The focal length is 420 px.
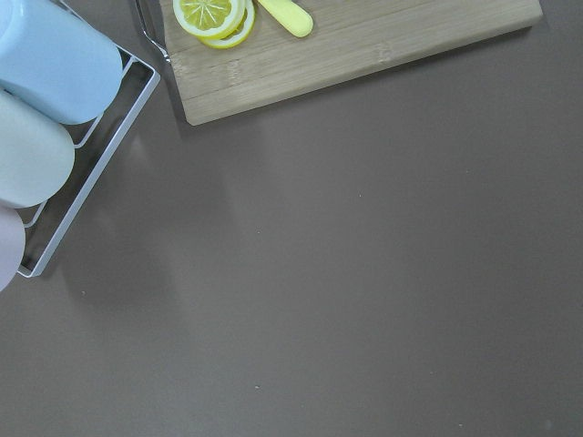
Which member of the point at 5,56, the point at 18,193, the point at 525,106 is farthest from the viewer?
the point at 525,106

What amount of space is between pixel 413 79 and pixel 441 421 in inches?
12.29

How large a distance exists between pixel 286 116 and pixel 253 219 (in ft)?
0.329

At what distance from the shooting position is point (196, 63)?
1.254ft

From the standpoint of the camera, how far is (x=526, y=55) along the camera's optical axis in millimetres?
383

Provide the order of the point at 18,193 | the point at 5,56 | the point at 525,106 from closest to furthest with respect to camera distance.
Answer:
the point at 5,56, the point at 18,193, the point at 525,106

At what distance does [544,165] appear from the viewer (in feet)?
1.250

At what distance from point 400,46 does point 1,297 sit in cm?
44.0

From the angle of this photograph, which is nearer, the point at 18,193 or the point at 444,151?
the point at 18,193

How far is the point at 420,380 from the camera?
1.262 feet

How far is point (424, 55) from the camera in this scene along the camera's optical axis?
1.235 feet

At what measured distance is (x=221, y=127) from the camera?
15.63 inches

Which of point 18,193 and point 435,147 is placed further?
point 435,147

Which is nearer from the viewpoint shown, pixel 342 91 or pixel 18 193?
pixel 18 193

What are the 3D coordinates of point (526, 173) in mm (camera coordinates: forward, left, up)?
(382, -211, 43)

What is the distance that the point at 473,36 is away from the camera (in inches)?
14.64

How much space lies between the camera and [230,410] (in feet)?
1.292

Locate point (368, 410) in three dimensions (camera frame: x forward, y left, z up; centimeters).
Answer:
(38.7, -7.0, -17.3)

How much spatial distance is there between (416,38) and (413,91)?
4.5 centimetres

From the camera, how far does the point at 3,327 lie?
16.00 inches

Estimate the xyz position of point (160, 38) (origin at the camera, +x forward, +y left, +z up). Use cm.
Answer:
(40.0, 12.4, 17.2)

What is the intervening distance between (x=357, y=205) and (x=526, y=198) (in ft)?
0.498

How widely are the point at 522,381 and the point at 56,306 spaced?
43.7 cm
